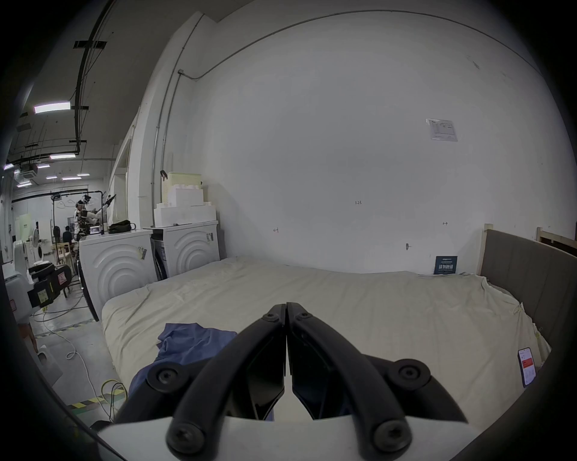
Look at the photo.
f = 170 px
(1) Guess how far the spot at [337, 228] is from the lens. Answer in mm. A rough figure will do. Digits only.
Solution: 1135
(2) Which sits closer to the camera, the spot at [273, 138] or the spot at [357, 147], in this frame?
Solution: spot at [357, 147]
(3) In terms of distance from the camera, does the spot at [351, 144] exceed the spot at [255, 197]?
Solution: nope
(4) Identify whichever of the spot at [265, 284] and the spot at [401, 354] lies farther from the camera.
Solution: spot at [265, 284]
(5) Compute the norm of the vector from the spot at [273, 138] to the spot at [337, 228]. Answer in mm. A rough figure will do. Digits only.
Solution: 887
